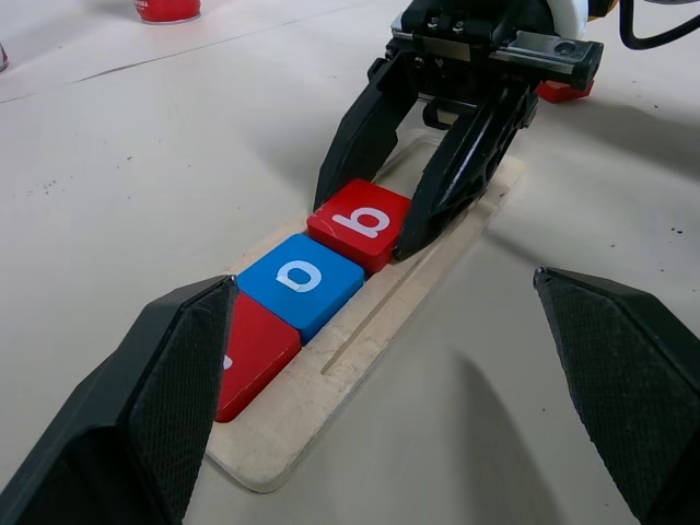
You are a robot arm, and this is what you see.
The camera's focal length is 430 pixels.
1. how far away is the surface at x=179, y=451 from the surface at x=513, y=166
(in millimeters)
190 mm
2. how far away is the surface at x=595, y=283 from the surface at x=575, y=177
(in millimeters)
141 mm
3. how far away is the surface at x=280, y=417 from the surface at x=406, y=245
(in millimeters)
69 mm
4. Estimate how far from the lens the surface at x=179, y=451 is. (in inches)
3 in
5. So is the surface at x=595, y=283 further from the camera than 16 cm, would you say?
no
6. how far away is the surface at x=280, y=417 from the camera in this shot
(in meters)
0.11 m
